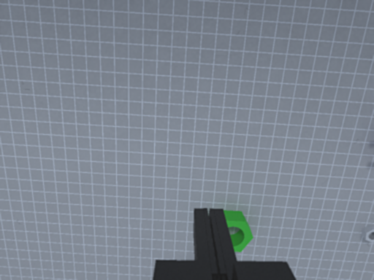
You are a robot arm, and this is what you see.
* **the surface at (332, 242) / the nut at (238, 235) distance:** 9 centimeters.
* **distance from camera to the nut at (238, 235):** 25 centimeters.
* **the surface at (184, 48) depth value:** 21 centimeters.
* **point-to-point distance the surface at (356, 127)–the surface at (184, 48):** 16 centimeters.
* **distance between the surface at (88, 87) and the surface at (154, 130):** 6 centimeters.
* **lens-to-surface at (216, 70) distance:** 21 centimeters.
